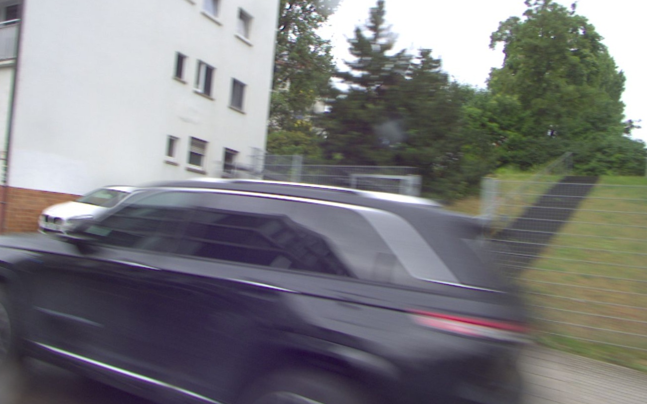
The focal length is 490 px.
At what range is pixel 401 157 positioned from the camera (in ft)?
44.7

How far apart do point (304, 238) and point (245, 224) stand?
1.40 ft

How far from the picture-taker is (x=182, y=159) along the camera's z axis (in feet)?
56.6

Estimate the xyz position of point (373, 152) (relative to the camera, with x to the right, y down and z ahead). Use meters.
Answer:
(1.21, -1.19, 12.68)

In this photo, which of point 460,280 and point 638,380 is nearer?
point 460,280

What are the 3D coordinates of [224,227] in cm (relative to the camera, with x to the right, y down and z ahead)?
(-63, 16, 304)

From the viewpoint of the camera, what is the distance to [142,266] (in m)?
3.03

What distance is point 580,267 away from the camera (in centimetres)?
1174

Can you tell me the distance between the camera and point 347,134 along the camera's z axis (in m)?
12.3

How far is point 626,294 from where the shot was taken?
414 inches

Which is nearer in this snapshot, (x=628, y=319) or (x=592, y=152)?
(x=628, y=319)

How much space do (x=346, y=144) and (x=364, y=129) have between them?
3.82ft

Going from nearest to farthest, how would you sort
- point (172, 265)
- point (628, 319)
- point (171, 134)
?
1. point (172, 265)
2. point (628, 319)
3. point (171, 134)

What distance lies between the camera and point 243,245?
9.76ft

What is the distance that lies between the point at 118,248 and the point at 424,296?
207 centimetres

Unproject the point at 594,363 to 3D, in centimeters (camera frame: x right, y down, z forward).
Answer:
(386, 225, 744)

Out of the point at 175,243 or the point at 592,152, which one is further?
the point at 592,152

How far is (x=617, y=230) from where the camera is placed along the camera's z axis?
14.6m

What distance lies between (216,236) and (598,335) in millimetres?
8028

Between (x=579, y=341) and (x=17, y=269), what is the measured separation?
27.1ft

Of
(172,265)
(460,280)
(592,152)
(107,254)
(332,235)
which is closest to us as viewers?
(460,280)

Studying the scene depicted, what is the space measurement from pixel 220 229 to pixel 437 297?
1367 mm

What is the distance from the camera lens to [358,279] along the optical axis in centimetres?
253
